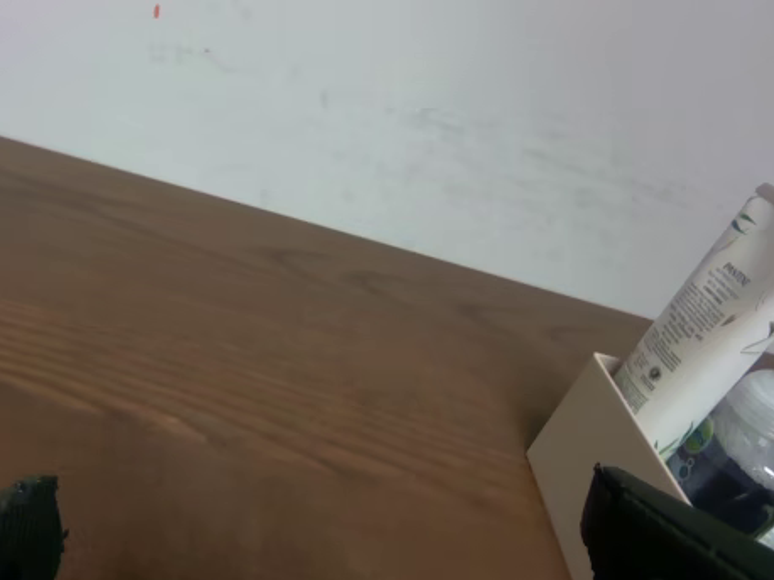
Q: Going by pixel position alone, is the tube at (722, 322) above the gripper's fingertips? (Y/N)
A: Y
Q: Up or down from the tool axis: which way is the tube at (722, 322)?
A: down
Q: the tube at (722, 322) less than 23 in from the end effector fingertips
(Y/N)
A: Y
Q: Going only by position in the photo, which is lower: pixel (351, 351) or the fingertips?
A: the fingertips
